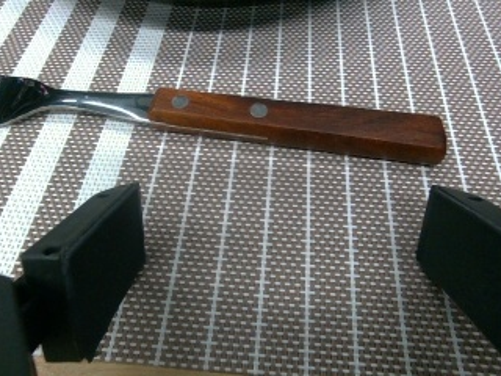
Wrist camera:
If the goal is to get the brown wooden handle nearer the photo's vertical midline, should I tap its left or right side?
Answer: Right.
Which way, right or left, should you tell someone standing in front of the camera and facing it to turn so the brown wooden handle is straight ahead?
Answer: Left.
